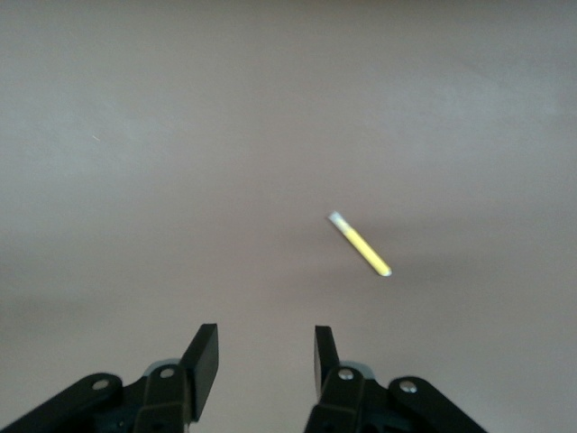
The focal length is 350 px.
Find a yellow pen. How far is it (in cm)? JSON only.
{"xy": [361, 244], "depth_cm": 53.0}
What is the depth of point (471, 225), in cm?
56.0
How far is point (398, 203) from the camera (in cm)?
54.0
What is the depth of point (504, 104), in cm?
53.9
